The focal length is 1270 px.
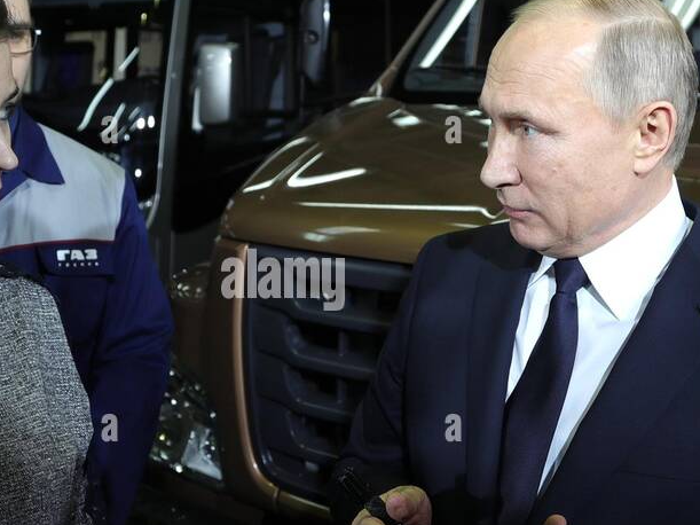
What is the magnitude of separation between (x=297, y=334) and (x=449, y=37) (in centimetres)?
119

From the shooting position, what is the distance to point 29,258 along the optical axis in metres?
2.62

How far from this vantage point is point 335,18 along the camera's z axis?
885 cm

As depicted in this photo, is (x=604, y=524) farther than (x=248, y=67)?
No

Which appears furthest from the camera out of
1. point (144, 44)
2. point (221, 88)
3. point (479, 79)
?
point (144, 44)

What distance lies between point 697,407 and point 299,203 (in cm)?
141

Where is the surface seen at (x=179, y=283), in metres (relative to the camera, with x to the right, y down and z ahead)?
(-0.47, 0.06, 3.47)

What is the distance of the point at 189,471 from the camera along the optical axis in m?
3.20

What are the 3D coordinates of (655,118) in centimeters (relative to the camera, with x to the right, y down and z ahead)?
(44, -21, 187)

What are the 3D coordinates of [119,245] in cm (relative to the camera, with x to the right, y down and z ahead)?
(-50, -4, 274)

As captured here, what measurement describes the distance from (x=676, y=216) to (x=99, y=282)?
1.28 meters

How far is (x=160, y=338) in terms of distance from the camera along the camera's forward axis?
281cm

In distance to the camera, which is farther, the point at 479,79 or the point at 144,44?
the point at 144,44

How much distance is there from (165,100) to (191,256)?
0.93 meters

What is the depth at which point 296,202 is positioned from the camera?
3.02 meters

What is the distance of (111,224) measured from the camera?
2.69m

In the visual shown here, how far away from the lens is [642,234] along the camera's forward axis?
6.38 feet

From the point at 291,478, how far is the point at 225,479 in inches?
8.0

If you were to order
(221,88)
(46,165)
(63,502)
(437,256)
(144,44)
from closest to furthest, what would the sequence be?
(63,502) < (437,256) < (46,165) < (221,88) < (144,44)

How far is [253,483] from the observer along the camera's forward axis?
306cm

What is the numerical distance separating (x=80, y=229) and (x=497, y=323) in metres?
1.03

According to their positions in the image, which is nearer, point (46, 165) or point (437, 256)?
point (437, 256)

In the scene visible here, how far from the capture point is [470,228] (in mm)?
2547
